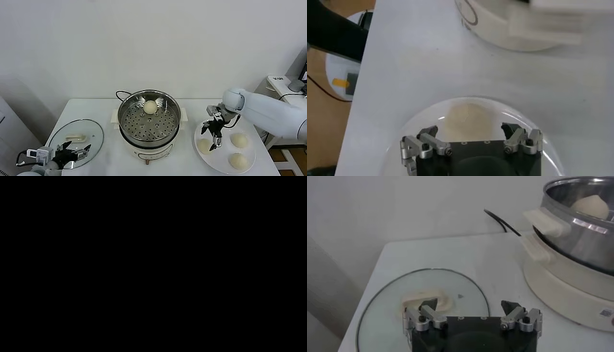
From the camera, how far is the white handle at [445, 301] (m)? 0.331 m
Nearer to camera: the spot at pixel [319, 206], or the spot at pixel [553, 242]? the spot at pixel [553, 242]
If you measured straight from the white handle at [445, 301] to the spot at pixel [482, 307] with a ruler, what would you get (m)? 0.089 m
camera to the spot at pixel [316, 191] distance pls
Use m. 0.444 m
Estimate the distance from the camera to the spot at pixel [580, 228]. Use m. 0.240 m
distance from camera to the spot at pixel [592, 266] (m)? 0.251 m
For the log: distance between the spot at pixel [592, 266] and the spot at pixel [316, 191] (m)? 0.684 m
Checking: how far is the spot at pixel [553, 242] from the spot at pixel [604, 305] (m)? 0.142 m
